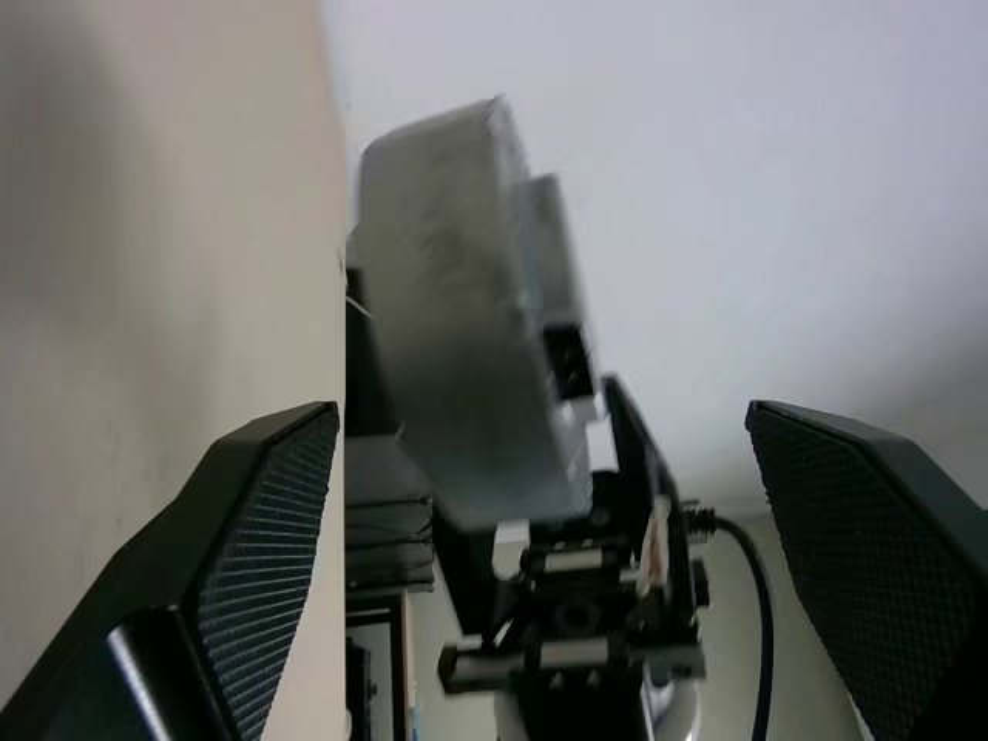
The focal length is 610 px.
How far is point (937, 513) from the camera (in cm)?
6.3
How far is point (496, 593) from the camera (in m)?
0.191
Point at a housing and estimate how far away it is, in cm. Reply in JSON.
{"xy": [463, 332], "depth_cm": 9.1}
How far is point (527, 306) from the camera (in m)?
0.090
